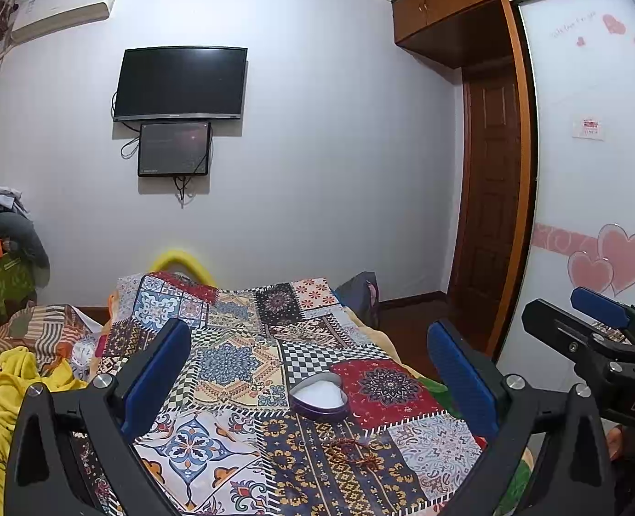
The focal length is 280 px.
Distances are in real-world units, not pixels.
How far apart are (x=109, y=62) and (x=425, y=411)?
79.79 inches

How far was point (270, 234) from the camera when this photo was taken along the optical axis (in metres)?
1.649

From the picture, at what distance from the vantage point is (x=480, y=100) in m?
1.681

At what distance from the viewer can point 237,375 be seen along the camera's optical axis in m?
0.483

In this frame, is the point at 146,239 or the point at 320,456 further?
the point at 146,239

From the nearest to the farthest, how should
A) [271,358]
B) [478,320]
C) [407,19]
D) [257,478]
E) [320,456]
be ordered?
[257,478], [320,456], [271,358], [407,19], [478,320]

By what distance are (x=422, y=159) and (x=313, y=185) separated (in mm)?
909

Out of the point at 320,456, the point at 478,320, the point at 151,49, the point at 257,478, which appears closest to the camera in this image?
the point at 257,478

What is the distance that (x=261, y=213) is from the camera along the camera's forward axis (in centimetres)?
159.7

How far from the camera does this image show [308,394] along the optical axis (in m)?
0.451

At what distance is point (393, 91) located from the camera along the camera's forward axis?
1.695 metres

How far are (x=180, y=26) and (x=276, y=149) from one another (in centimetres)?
101.2

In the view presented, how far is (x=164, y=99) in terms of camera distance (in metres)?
1.150

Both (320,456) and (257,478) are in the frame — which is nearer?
(257,478)

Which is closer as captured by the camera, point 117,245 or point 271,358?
point 271,358

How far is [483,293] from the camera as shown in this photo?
73.78 inches

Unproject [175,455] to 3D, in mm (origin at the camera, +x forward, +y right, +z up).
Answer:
(258, -175, -253)

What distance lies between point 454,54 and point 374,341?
214.3cm

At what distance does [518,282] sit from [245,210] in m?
1.475

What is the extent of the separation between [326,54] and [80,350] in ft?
6.384

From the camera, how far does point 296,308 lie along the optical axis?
0.924 m

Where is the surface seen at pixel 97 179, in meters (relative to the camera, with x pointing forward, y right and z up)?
(1.173, -1.224, 0.417)

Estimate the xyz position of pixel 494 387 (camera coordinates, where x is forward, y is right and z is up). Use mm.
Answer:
(67, 54, -40)
